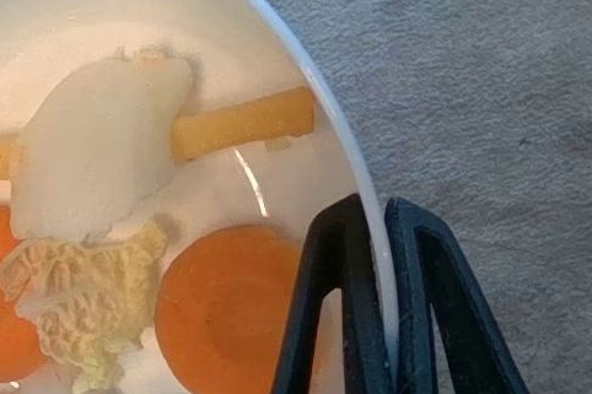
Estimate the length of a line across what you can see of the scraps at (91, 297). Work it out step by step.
Physical size ≈ 2.9 cm
Edge pixels: (38, 334), (166, 246)
Size in the image = √((166 − 38)² + (334 − 246)²) = 155 px
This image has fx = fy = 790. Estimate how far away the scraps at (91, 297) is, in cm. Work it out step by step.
Distance = focal length × physical size ÷ size in the image = 790 × 2.9 ÷ 155 = 14.8 cm
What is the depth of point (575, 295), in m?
0.737
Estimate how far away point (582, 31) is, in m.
0.699
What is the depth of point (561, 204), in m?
0.725
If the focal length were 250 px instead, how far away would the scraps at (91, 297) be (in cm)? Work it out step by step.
Distance = focal length × physical size ÷ size in the image = 250 × 2.9 ÷ 155 = 4.7 cm
